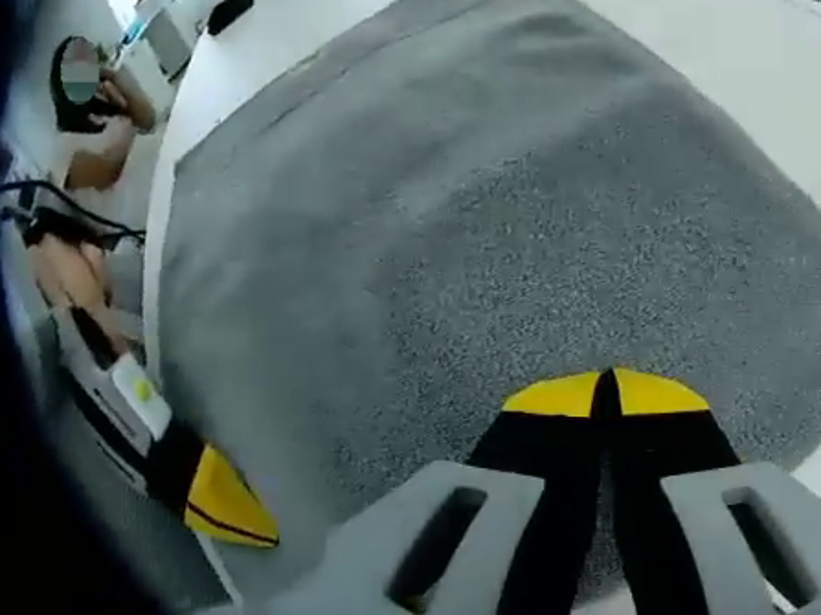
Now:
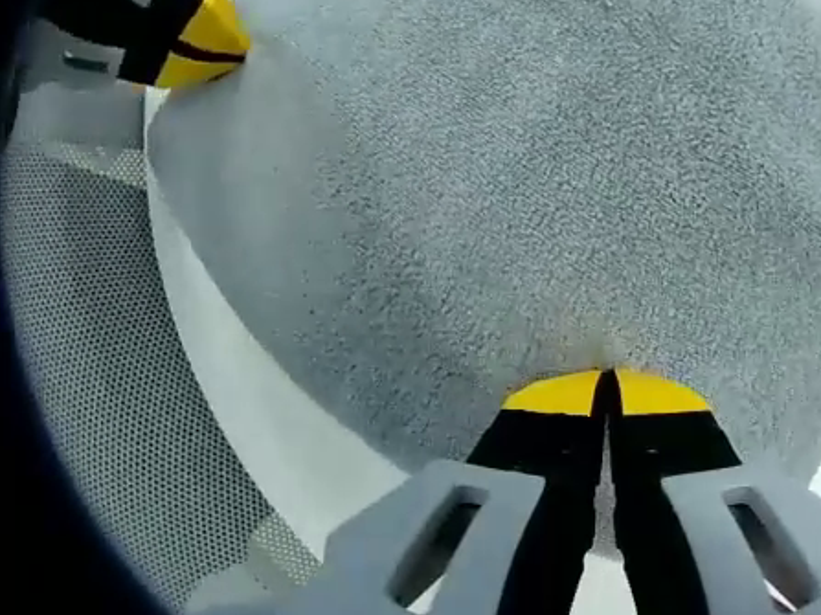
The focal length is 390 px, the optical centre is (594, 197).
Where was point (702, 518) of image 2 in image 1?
on the gripper
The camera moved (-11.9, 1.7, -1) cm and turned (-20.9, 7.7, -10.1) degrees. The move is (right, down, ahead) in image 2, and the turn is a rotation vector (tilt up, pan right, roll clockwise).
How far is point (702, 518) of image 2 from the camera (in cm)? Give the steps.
Match in image 1: it moves with the camera, so can't triangulate
Estimated depth ≈ 4.4 cm
